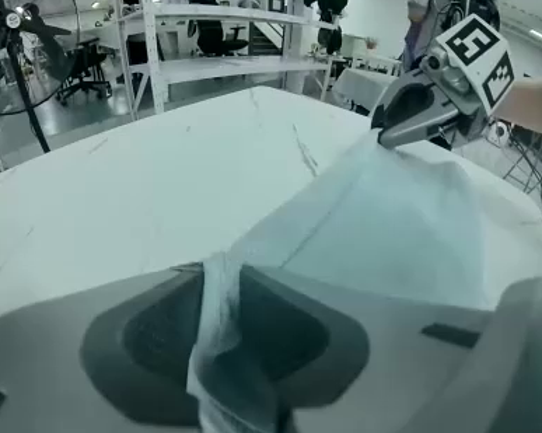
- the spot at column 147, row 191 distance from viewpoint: 19.1 cm
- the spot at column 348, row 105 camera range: 182.9 cm
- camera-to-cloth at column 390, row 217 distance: 19.4 cm
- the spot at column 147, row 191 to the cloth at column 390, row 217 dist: 23.5 cm
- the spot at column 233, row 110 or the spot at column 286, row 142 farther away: the spot at column 233, row 110
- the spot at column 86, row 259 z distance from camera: 12.9 cm
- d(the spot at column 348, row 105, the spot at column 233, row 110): 186.3 cm
